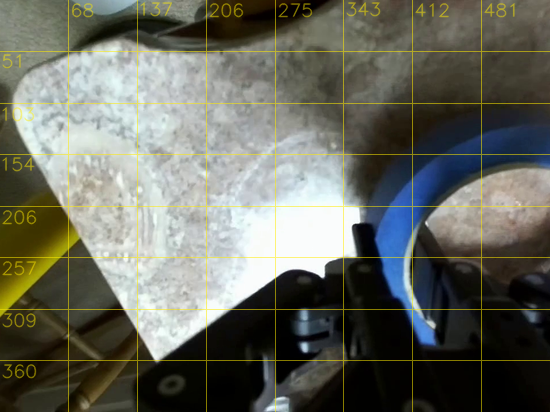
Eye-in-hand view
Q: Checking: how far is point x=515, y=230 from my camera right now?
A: Depth: 19.0 centimeters.
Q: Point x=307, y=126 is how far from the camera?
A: It's roughly 18.0 centimeters from the lens.
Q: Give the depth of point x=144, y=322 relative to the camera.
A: Around 24.0 centimeters.
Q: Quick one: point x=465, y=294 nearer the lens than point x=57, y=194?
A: Yep.
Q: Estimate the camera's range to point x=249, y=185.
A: I'd say 19.5 centimeters.
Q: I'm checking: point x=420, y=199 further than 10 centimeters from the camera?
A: Yep.
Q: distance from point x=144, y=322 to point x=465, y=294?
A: ~18.5 centimeters
